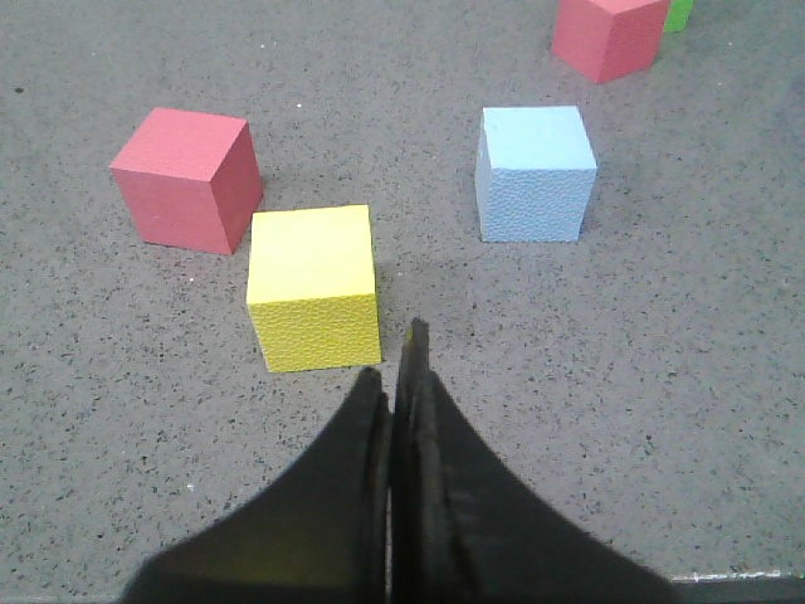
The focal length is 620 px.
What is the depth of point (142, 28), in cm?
57.7
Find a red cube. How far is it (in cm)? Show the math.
Location: (608, 38)
Edge pixels: (554, 41), (660, 41)
Size in the image = 660 − 554 = 106 px
Actual size ≈ 8.4 cm
Distance from the camera = focal length × actual size ÷ size in the image = 620 × 8.4 ÷ 106 = 49.1 cm
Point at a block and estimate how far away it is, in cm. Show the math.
Location: (185, 173)
Edge pixels: (111, 168), (261, 190)
Size in the image = √((261 − 111)² + (190 − 168)²) = 152 px
Actual size ≈ 9.2 cm
Distance from the camera = focal length × actual size ÷ size in the image = 620 × 9.2 ÷ 152 = 37.5 cm
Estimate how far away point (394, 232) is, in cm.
39.6
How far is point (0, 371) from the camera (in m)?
0.330
